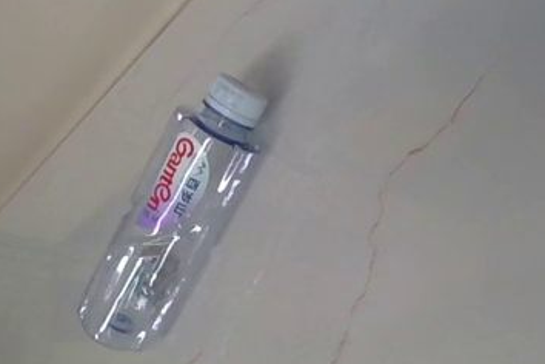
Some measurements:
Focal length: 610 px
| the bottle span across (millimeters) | 58 |
